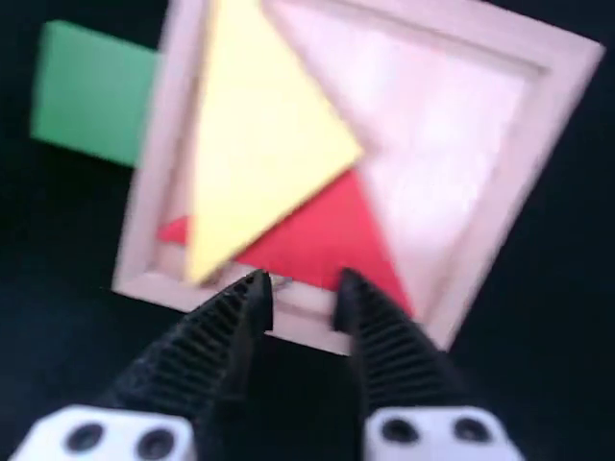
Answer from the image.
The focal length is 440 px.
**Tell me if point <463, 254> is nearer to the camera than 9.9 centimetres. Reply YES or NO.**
NO

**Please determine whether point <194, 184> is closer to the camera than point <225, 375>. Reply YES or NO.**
NO

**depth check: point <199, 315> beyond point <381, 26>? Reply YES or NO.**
NO

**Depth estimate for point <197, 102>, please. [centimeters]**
14.7

